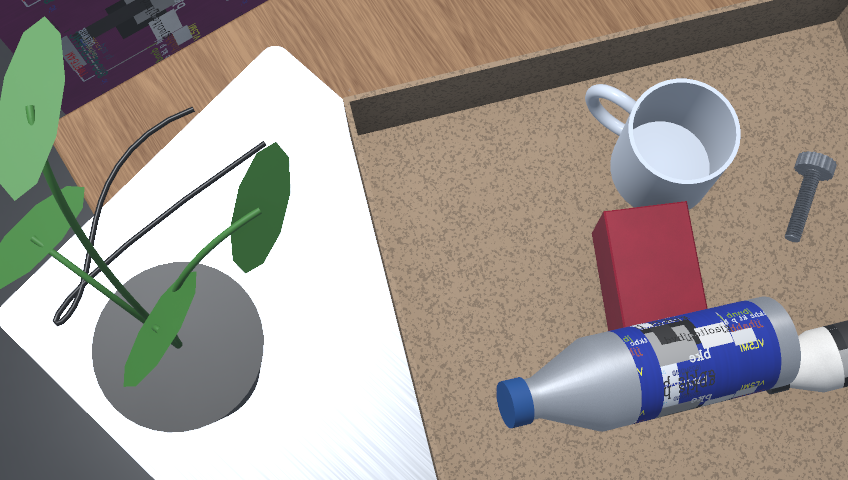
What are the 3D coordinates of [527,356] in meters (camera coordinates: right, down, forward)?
(0.076, 0.086, 0.836)

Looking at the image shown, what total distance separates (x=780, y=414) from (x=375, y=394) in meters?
0.294

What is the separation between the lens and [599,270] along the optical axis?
84.4 centimetres

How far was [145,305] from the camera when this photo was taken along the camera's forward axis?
29.40 inches

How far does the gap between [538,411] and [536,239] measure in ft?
0.611

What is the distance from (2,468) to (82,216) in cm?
35.0

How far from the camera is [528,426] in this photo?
0.823m

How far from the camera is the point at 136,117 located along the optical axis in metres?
0.890

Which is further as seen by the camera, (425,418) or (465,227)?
(465,227)

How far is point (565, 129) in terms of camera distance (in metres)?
0.880

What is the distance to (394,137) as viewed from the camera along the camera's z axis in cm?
87.9

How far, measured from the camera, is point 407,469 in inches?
32.23

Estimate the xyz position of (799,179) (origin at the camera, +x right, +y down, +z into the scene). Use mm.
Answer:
(287, -46, 869)

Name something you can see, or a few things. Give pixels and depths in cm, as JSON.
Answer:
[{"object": "block", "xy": [647, 264], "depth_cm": 78.9}, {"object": "mug", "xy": [668, 140], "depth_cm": 87.4}]

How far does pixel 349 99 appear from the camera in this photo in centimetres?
81.0

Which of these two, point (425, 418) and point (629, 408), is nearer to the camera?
point (629, 408)

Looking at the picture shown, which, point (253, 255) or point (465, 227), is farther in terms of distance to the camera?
point (465, 227)

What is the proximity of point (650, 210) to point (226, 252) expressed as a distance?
0.316 meters
